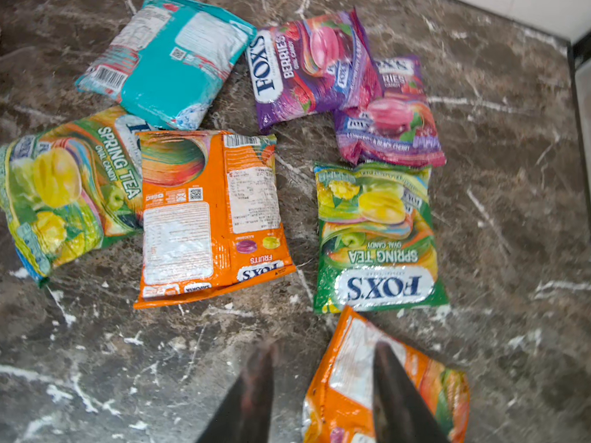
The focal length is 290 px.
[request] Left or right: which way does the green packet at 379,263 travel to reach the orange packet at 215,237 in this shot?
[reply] Left
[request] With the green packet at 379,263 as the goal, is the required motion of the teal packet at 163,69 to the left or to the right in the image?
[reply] Right
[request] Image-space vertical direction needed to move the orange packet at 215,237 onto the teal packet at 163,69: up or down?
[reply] Up
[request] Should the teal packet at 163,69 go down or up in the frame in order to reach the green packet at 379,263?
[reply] Down
